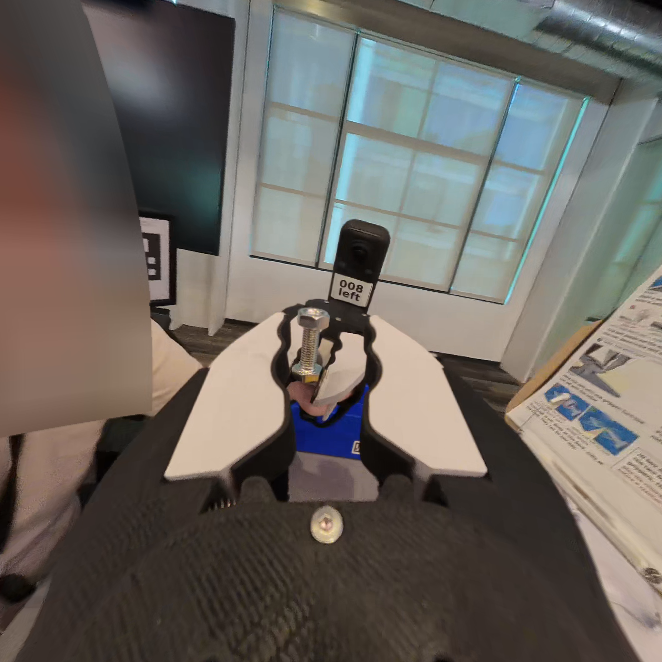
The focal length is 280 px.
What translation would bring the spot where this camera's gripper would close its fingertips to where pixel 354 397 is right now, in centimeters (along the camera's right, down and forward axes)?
(2.2, 6.4, 9.6)

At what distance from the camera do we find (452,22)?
2268 mm

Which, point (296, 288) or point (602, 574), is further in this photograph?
point (296, 288)

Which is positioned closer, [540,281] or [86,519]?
[86,519]

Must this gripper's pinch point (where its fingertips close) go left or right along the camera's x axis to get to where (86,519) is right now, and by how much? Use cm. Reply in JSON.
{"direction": "left", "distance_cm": 4.6}

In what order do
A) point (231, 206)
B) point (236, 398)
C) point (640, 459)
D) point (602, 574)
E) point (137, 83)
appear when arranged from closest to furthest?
1. point (236, 398)
2. point (640, 459)
3. point (602, 574)
4. point (137, 83)
5. point (231, 206)

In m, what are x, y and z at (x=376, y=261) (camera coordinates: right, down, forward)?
(0.041, -0.063, 0.253)

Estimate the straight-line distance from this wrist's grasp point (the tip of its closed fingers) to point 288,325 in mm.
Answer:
29

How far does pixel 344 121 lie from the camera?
2605 millimetres

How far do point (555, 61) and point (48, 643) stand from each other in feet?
12.98

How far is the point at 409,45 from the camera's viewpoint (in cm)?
244.6

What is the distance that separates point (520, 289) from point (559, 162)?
4.248 feet

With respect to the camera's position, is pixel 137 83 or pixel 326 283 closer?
pixel 137 83

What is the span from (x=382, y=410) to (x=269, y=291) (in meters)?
3.02

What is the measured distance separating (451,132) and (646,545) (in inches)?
131.56

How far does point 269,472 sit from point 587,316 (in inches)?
154.35

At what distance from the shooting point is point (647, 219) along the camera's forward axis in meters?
3.06

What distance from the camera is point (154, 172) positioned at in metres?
1.29

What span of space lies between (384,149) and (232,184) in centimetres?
149.1

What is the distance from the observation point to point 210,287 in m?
2.73

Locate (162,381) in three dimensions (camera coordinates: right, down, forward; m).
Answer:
(-0.245, 0.073, 0.402)

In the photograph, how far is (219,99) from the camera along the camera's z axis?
48.05 inches

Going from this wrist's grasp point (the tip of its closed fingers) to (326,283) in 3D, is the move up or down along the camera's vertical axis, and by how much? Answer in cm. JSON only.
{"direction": "up", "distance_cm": 50.9}

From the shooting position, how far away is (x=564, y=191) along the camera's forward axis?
2.87m

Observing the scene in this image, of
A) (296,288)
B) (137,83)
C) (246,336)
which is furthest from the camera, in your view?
(296,288)

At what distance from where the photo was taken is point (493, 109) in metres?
2.65

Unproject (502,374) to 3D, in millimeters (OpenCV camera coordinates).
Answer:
(1987, 502, 3224)
